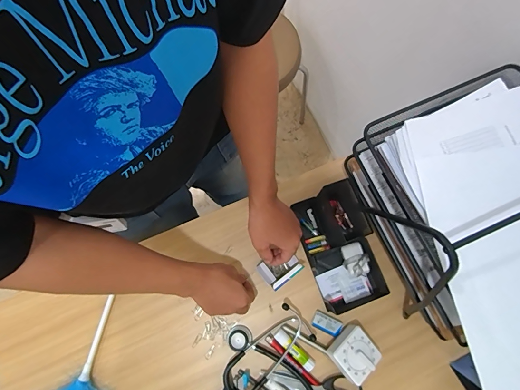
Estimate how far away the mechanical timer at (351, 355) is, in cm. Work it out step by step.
Opposite edges: (341, 330), (373, 371)
Real span ~ 8.8 cm
Apparent span = sqrt((373 - 341)**2 + (371 - 330)**2) = 52 px
Focal length ~ 320 px
Distance from the camera = focal length * real span / apparent span = 320 * 8.8 / 52 = 54.2 cm
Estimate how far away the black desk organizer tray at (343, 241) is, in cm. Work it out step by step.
Opposite edges: (321, 188), (364, 304)
Real span ~ 23.1 cm
Apparent span = sqrt((364 - 321)**2 + (304 - 188)**2) = 124 px
Distance from the camera = focal length * real span / apparent span = 320 * 23.1 / 124 = 59.6 cm
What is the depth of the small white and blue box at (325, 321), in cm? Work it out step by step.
Opposite edges: (313, 316), (341, 330)
Real span ~ 5.7 cm
Apparent span = sqrt((341 - 313)**2 + (330 - 316)**2) = 31 px
Distance from the camera = focal length * real span / apparent span = 320 * 5.7 / 31 = 58.8 cm
